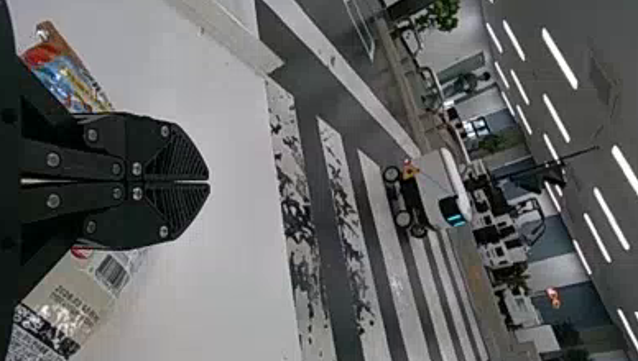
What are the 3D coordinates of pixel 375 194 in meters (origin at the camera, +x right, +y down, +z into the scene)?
(0.545, 0.134, 3.435)

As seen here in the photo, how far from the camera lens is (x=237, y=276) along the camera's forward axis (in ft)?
1.317

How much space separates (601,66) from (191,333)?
589.7 cm

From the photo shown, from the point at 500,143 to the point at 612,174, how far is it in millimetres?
6118

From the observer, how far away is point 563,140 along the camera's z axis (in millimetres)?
7762

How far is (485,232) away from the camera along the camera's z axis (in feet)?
27.359

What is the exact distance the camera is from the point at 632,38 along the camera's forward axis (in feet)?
11.925

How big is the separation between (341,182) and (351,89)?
1642 mm

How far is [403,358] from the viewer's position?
2.595m

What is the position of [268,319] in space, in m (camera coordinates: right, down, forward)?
(-0.059, 0.163, 0.418)

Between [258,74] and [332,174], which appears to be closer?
[258,74]

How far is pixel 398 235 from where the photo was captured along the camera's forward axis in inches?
141.52

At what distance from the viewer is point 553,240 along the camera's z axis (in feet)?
37.064

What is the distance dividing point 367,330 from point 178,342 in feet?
7.076

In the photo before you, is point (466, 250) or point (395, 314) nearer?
point (395, 314)

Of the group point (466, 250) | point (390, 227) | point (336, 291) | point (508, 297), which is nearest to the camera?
point (336, 291)

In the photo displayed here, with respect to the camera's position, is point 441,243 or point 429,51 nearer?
point 441,243

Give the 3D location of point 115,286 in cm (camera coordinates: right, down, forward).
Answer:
(-13.7, 7.1, 23.9)

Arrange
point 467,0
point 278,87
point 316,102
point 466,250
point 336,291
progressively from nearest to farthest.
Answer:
point 336,291 → point 278,87 → point 316,102 → point 466,250 → point 467,0

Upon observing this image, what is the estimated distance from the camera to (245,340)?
1.236 ft

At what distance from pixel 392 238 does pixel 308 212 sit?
1467mm

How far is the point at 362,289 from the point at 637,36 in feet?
12.429

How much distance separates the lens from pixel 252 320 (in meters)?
0.395
